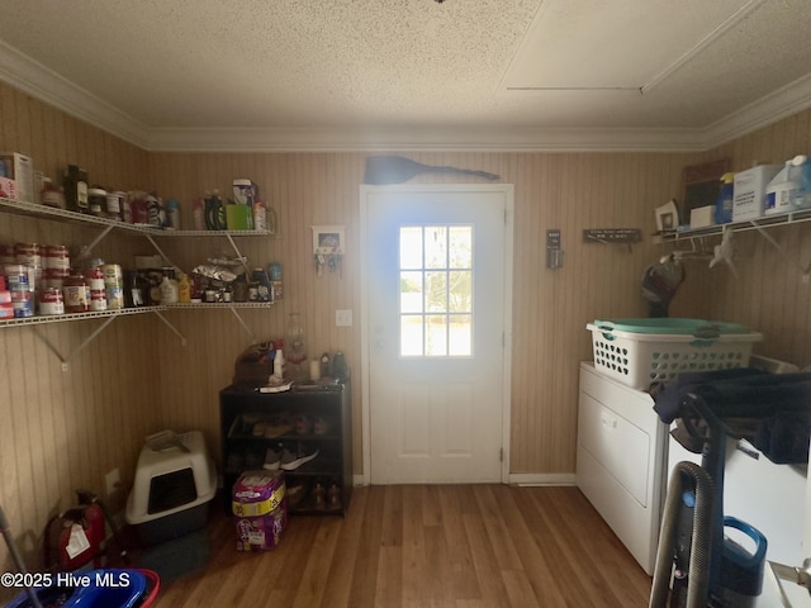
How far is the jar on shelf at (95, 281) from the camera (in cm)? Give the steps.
Opposite edges: (94, 259), (98, 311)
Real size ≈ 23.6 cm
Size in the image = √((98 - 94)² + (311 - 259)²) = 52 px
Focal length ≈ 340 px
Depth = focal length × real size / size in the image = 340 × 23.6 / 52 = 154.3 cm
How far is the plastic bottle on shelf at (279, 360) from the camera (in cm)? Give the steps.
Opposite edges: (279, 340), (278, 378)
Real size ≈ 23.2 cm
Size in the image = √((279 - 278)² + (378 - 340)²) = 38 px
Depth = focal length × real size / size in the image = 340 × 23.2 / 38 = 207.6 cm
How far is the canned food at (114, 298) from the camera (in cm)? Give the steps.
Opposite edges: (114, 285), (114, 309)
Real size ≈ 11.8 cm
Size in the image = 309 - 285 = 24 px
Depth = focal length × real size / size in the image = 340 × 11.8 / 24 = 167.2 cm
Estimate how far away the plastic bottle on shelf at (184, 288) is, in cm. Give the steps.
Opposite edges: (184, 273), (184, 303)
Real size ≈ 17.6 cm
Size in the image = 303 - 273 = 30 px
Depth = focal length × real size / size in the image = 340 × 17.6 / 30 = 199.5 cm
